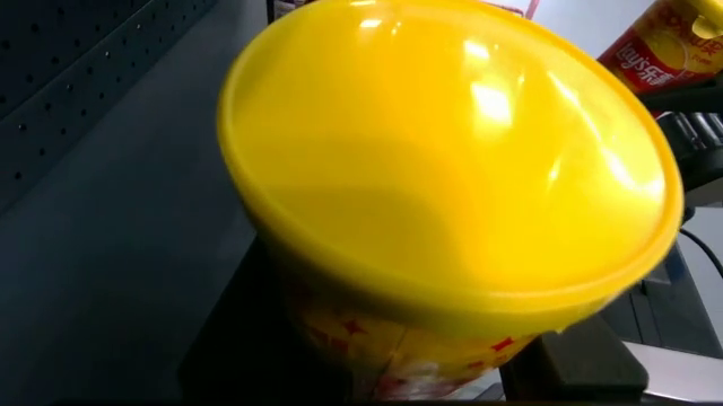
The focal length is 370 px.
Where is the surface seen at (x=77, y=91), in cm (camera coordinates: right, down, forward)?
(-23.2, -9.9, 30.3)

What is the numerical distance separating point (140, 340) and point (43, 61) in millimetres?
223

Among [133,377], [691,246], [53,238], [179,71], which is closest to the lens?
[133,377]

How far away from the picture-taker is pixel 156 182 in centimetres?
29.0

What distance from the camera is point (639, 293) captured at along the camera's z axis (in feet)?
1.36

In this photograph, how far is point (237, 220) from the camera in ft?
0.91

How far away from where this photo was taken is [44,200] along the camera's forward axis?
271 millimetres

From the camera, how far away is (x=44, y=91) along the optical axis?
0.28m

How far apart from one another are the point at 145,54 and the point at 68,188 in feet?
0.54

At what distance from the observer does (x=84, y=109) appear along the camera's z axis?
0.31 meters

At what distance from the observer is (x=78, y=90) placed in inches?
11.95

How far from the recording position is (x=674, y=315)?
0.40 metres

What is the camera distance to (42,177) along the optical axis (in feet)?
0.93

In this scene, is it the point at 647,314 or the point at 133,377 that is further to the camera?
the point at 647,314

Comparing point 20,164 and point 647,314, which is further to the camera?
point 647,314

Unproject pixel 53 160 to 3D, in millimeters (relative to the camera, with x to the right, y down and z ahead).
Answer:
(-242, -41, 292)

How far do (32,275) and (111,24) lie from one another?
0.23 meters

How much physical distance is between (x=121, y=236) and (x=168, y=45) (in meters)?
0.25

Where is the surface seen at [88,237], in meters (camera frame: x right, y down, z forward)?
(-0.189, 0.017, 0.257)

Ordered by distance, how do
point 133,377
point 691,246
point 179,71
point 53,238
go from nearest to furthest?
point 133,377 → point 53,238 → point 179,71 → point 691,246

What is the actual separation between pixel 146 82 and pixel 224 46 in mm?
98

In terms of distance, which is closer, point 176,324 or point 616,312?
point 176,324

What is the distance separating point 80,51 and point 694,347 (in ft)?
2.09
